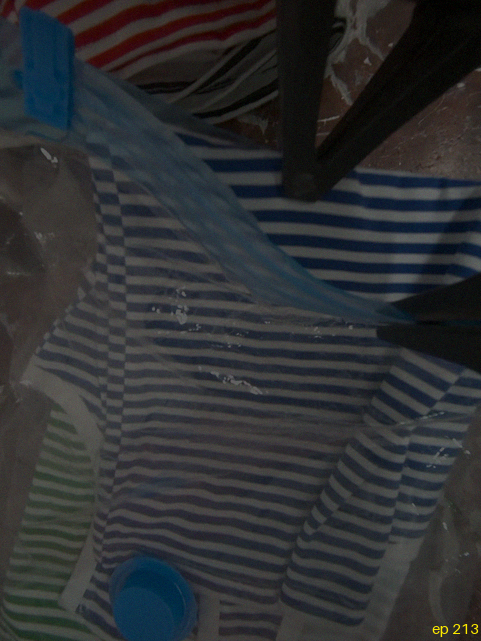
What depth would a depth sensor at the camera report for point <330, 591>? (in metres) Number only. 0.150
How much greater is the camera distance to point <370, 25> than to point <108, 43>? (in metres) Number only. 0.024
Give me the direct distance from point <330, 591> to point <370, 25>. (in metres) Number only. 0.322
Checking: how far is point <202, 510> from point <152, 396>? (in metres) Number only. 0.072
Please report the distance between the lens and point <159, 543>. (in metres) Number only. 0.158
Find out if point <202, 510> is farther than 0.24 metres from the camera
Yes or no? no
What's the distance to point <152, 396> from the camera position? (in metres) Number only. 0.153
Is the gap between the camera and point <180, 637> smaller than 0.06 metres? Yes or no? no
